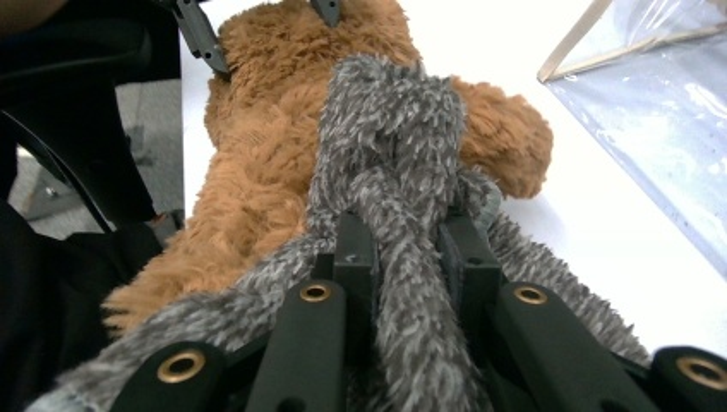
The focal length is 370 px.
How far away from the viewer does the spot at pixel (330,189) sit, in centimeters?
~10.1 cm.
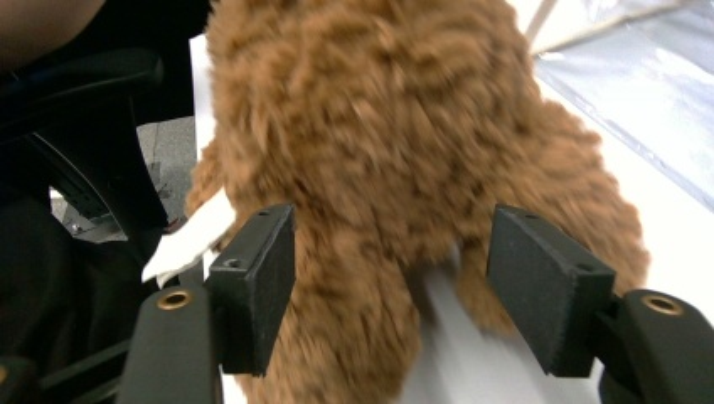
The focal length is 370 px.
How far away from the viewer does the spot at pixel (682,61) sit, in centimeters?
~29.5 cm.
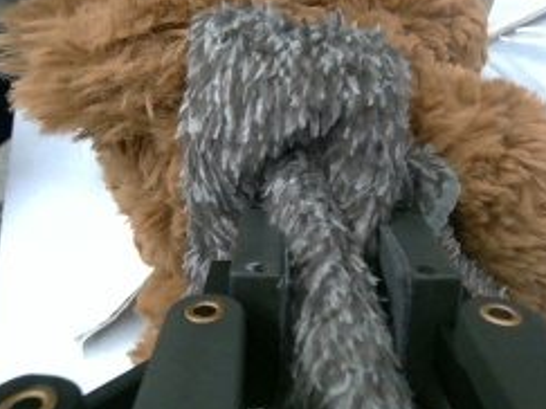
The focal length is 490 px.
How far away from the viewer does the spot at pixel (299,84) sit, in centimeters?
~9.1 cm.
